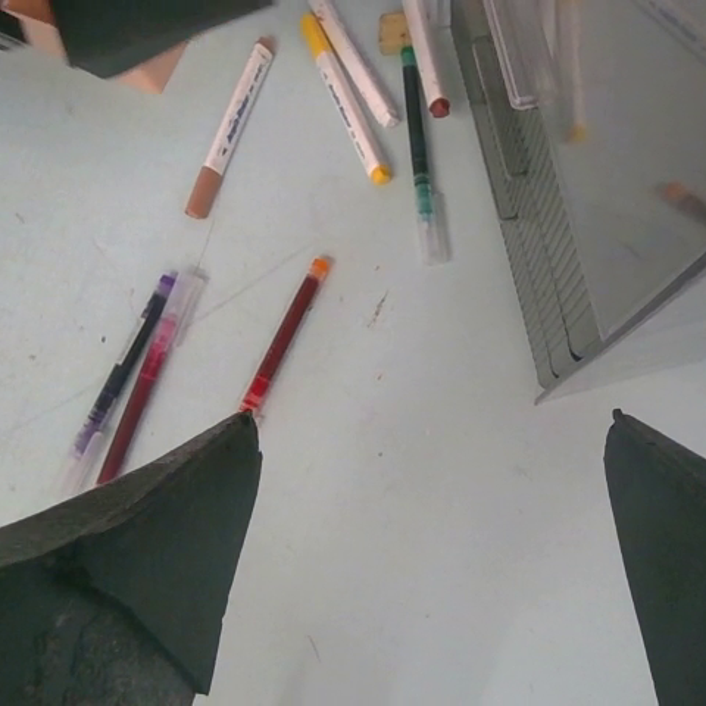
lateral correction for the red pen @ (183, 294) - Left
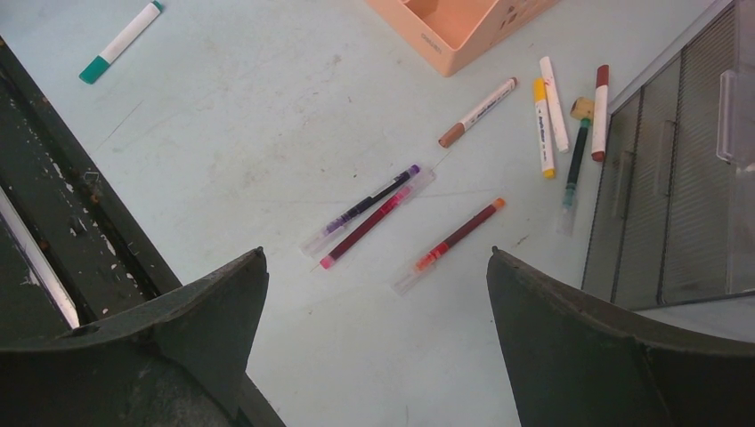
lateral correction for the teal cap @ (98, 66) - Left
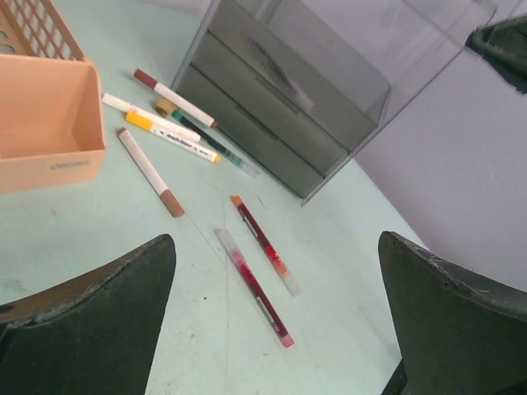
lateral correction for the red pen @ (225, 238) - Left
